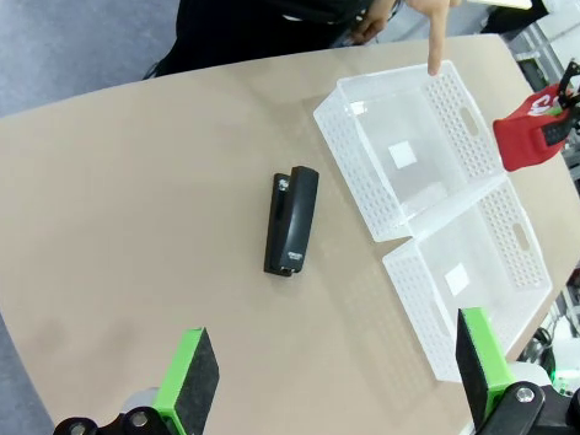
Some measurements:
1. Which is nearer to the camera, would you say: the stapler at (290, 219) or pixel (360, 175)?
the stapler at (290, 219)
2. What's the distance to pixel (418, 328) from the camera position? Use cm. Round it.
It's roughly 56 centimeters from the lens.
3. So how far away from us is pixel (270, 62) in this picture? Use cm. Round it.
Pixel (270, 62) sits about 56 centimeters away.
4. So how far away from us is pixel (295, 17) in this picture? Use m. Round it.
Around 0.68 meters.
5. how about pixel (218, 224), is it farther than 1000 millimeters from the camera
Nope
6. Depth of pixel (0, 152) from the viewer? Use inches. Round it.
It's 14 inches away.
